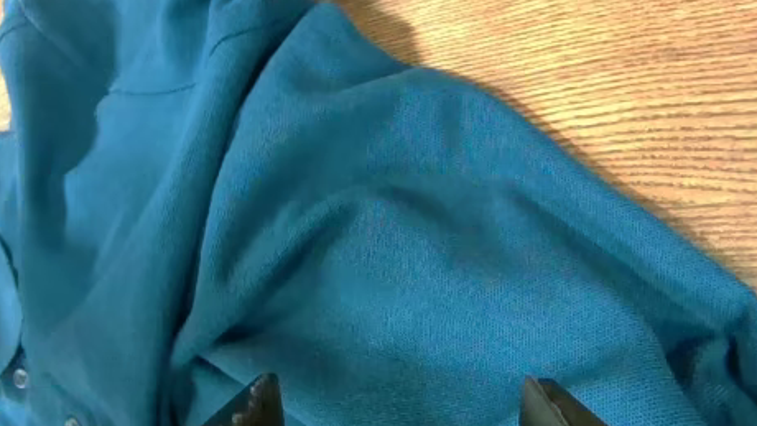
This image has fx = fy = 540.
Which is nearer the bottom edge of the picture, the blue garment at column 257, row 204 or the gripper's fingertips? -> The gripper's fingertips
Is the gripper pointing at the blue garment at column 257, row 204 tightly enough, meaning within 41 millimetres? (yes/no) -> No
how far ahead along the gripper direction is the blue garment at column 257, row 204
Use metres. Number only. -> 0.109
